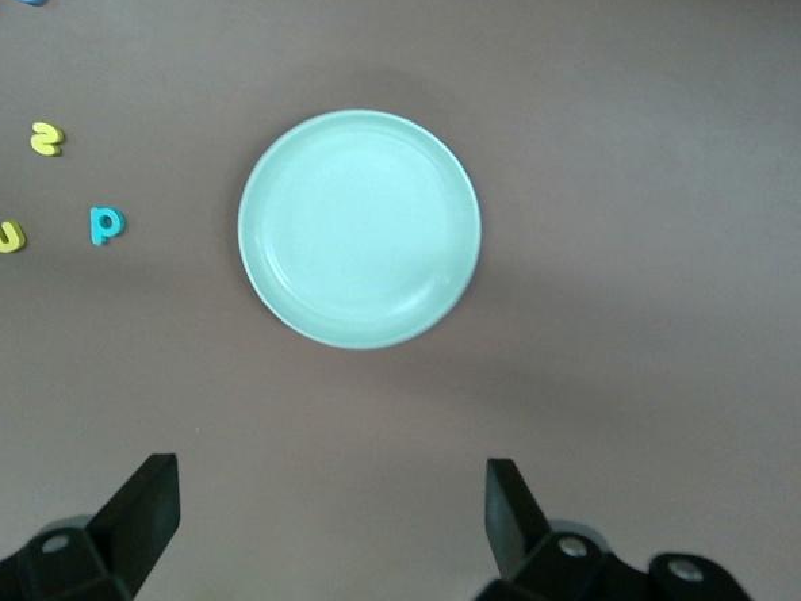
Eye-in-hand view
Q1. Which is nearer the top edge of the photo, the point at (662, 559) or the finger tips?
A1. The finger tips.

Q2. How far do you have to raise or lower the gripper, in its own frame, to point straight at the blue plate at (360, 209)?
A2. 8.5cm up.

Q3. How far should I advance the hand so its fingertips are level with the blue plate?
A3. Approx. 29.5cm.

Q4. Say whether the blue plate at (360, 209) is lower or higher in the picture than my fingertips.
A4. Higher.

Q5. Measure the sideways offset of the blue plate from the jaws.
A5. 0.4cm to the right.

